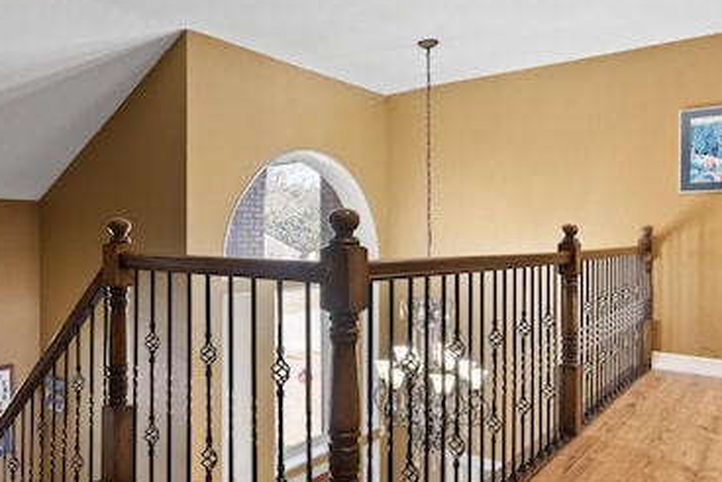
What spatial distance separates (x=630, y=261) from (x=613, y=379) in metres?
0.89

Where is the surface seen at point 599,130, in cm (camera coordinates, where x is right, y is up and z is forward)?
(180, 85, 489)

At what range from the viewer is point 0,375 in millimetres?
4895

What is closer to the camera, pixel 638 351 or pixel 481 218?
pixel 638 351

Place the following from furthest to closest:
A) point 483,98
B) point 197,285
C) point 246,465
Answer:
point 483,98
point 246,465
point 197,285

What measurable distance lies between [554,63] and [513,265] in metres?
3.19

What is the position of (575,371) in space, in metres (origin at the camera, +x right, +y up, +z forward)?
(1.03, -0.64, 3.08)

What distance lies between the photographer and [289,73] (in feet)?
15.5

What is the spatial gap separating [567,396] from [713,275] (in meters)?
2.04

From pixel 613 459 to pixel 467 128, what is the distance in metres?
3.33

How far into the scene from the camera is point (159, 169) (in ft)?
13.1

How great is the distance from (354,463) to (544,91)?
4.27 metres

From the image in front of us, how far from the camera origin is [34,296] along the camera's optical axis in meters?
5.19

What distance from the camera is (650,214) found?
4690mm

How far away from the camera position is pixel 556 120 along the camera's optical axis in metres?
5.07

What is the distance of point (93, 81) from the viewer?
3.96m

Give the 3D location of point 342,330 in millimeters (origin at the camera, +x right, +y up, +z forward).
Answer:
(-54, -225, 1506)

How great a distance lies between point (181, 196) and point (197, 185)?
0.43 feet

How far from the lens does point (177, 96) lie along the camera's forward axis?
3.90 m

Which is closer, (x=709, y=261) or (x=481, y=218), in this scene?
(x=709, y=261)

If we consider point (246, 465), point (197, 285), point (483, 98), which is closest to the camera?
point (197, 285)

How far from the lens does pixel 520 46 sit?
4598mm
